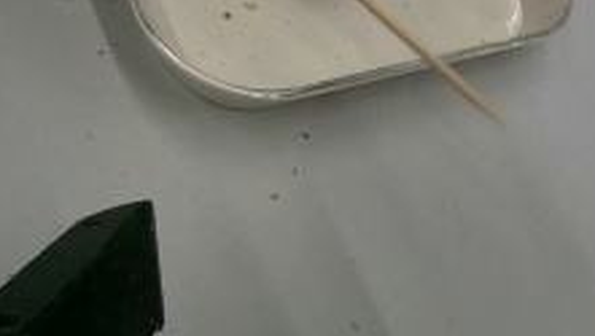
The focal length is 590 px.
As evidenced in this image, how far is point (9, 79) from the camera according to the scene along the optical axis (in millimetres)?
147

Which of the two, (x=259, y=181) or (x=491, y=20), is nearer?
(x=259, y=181)

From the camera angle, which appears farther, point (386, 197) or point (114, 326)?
point (386, 197)

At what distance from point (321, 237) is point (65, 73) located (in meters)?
0.08

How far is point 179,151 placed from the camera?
0.15 m

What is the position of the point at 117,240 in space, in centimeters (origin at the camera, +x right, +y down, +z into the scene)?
(-2.3, 0.9, 7.5)

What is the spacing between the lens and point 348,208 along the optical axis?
159 mm

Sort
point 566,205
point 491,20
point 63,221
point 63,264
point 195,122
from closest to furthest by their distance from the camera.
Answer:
1. point 63,264
2. point 63,221
3. point 195,122
4. point 566,205
5. point 491,20

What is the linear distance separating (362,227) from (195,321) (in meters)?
0.05

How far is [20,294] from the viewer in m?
0.07

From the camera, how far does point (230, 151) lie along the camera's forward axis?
0.16 metres

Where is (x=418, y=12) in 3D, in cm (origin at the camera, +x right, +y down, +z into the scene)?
(4.1, -5.2, 19.4)

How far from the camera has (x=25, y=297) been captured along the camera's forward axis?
68 millimetres

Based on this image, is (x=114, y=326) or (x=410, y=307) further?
(x=410, y=307)

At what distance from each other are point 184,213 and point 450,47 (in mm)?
104

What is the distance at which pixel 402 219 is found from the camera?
16.2cm

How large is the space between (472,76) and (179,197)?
0.349 ft

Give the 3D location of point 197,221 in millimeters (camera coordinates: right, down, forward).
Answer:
(-24, 13, 145)

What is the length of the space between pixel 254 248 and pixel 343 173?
3.4cm

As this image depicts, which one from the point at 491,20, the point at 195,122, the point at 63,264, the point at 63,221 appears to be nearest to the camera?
the point at 63,264

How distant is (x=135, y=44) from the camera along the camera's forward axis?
0.16 metres

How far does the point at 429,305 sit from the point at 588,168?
3.27 inches

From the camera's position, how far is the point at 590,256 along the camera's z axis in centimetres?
17.6
